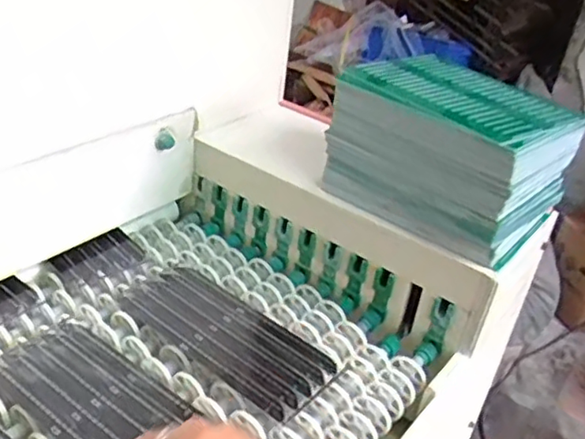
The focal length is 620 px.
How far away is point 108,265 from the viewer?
0.704 m

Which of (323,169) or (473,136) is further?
(323,169)

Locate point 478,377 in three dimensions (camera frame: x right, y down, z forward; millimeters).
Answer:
(250, 213, 844)

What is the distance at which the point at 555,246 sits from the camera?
1.970 metres

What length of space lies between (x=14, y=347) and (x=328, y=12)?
2.483 metres

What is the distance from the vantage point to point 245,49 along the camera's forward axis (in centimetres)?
86.5

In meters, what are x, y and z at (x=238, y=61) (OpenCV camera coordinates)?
(-0.075, -0.219, 0.866)

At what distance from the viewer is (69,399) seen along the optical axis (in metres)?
0.533

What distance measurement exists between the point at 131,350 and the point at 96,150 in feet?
0.831

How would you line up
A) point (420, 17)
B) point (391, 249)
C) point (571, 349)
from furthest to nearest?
point (420, 17)
point (571, 349)
point (391, 249)

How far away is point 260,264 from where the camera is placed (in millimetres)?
751

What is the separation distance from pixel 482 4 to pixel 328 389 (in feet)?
6.217

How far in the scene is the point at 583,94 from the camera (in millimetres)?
2145

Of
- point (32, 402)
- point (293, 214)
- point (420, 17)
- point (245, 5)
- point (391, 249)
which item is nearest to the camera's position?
point (32, 402)

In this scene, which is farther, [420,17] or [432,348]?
[420,17]

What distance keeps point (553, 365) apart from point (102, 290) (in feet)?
5.539

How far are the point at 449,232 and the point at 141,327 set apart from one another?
1.061 feet

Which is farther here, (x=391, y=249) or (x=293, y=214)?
(x=293, y=214)

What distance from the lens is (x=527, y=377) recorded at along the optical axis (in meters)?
1.893

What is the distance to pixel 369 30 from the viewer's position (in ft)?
8.740

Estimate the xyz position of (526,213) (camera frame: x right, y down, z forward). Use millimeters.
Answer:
(229, -6, 614)

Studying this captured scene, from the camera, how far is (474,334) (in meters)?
0.640

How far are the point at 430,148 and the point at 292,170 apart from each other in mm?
205
